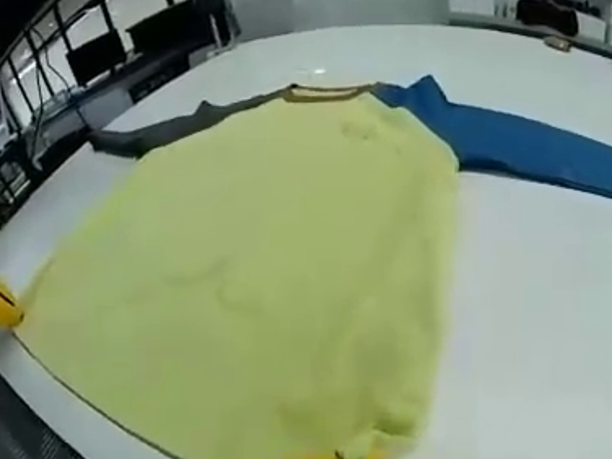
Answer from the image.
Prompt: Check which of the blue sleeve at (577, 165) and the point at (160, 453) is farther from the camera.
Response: The blue sleeve at (577, 165)

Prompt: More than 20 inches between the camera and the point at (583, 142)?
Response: No

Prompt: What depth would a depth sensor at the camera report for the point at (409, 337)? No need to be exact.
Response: About 6 inches

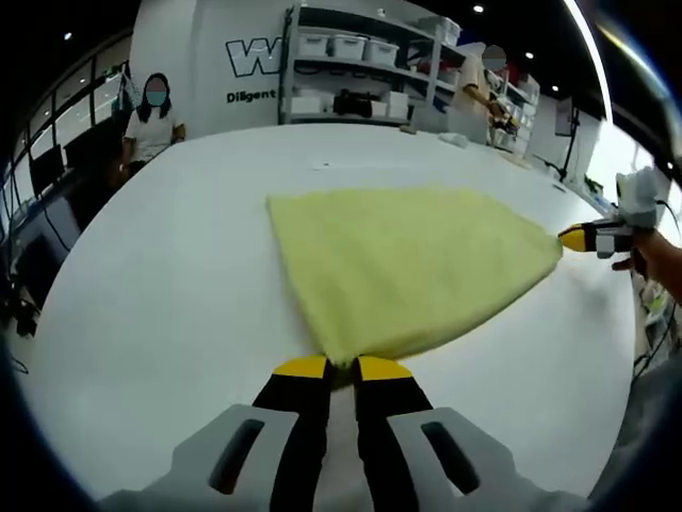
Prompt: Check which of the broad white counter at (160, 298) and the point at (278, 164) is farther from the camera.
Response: The point at (278, 164)

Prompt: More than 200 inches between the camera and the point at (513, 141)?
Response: No

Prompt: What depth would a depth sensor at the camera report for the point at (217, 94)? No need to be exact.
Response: About 62 inches

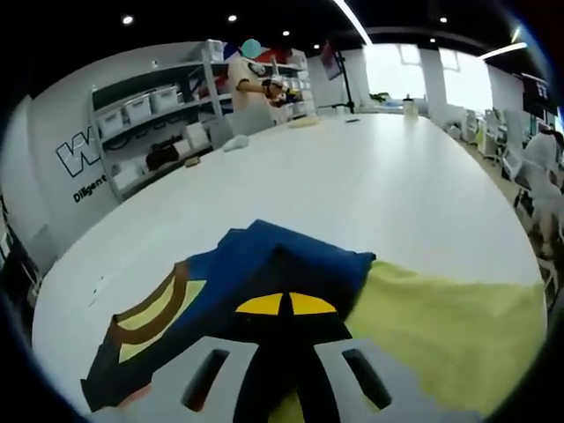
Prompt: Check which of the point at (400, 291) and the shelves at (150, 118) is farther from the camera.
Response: The shelves at (150, 118)

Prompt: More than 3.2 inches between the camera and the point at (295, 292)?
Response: Yes

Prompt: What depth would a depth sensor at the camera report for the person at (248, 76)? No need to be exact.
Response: About 46 inches

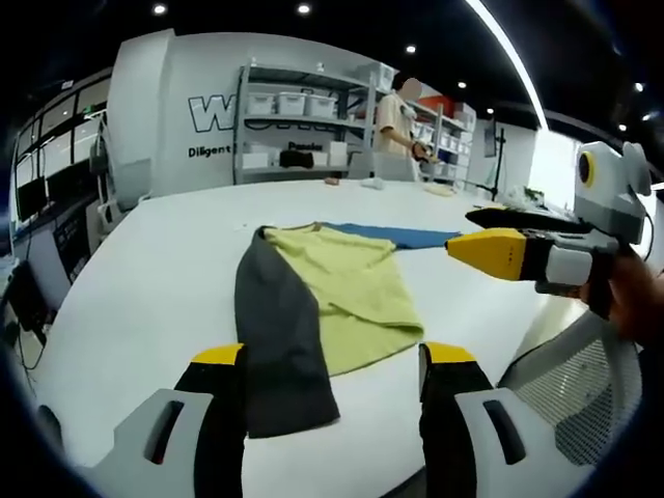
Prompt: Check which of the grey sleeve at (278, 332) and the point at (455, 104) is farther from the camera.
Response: The point at (455, 104)

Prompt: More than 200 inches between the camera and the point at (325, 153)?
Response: No

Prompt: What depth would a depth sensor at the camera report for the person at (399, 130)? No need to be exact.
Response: About 60 inches

